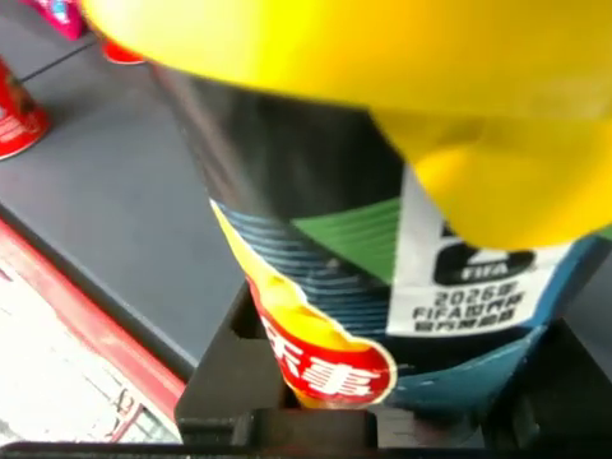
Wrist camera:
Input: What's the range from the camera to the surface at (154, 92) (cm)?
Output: 38.0 centimetres
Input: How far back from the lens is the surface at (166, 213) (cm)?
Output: 29.7 centimetres
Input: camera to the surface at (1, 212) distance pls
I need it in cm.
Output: 31.5 centimetres
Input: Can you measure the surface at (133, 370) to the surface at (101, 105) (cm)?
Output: 23.9 centimetres
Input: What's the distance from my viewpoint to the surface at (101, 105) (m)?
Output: 0.375 metres
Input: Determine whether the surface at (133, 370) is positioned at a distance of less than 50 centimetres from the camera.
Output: Yes
